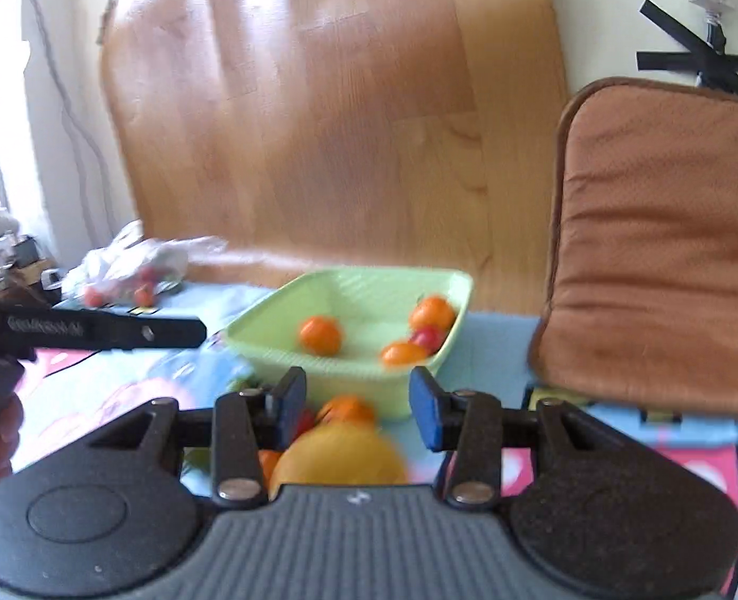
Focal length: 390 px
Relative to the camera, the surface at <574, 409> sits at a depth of 83 mm.
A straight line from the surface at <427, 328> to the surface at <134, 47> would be 657 mm long.
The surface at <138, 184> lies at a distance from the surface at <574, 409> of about 795 mm.
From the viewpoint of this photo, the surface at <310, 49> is 371 mm away.
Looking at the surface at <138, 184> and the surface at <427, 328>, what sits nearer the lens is the surface at <427, 328>.
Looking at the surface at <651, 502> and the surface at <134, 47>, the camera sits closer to the surface at <651, 502>.
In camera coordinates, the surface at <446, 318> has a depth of 328 mm.
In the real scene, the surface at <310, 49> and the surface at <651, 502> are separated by 461 mm, point to point.
